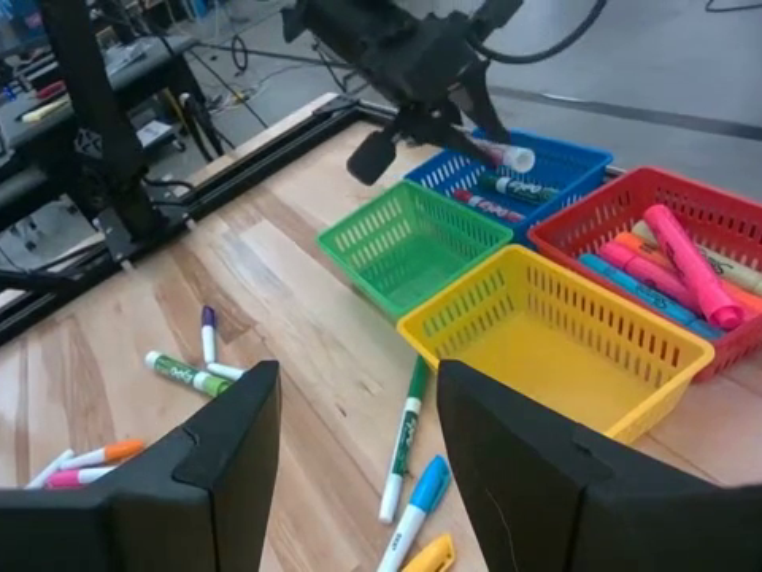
**Question:** How far off is the blue marker at x=429, y=491 from whoever took this picture? Answer in a sentence.
**Answer:** The blue marker at x=429, y=491 sits about 31.9cm away.

**Question:** Fingertips: closer than 12cm to the green marker at x=419, y=380?
**Answer:** No

**Question:** wrist camera vertical offset from the tool axis to the blue marker at x=429, y=491
Answer in a sentence.
**Answer:** It's 17.5cm down.

**Question:** Side offset from my fingertips to the blue marker at x=429, y=491? Tell me briefly.
**Answer:** Roughly 6.4cm to the right for the blue marker at x=429, y=491.

